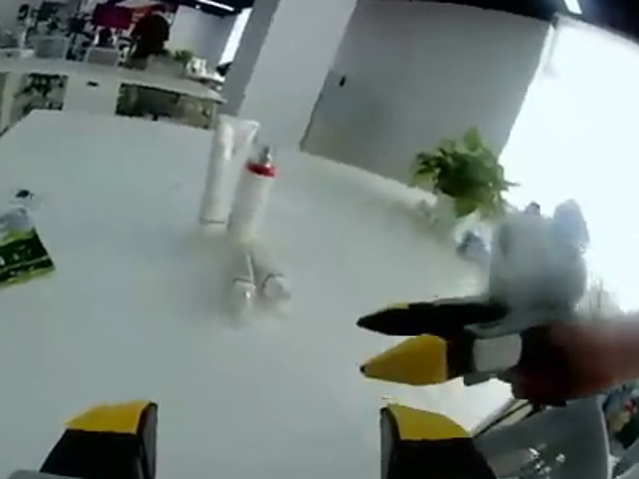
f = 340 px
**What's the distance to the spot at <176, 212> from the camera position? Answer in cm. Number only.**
52.3

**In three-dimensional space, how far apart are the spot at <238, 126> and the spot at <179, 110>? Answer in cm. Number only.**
305.2

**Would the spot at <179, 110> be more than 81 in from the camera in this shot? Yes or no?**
Yes.

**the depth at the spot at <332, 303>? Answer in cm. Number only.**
47.8

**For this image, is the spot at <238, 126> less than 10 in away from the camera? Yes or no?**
No.

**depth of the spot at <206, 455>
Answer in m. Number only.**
0.211

